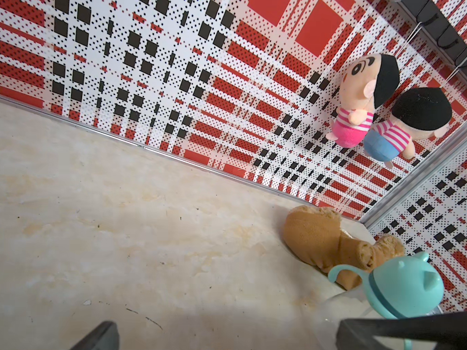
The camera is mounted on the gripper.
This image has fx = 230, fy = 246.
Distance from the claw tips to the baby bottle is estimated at 28.3 cm.
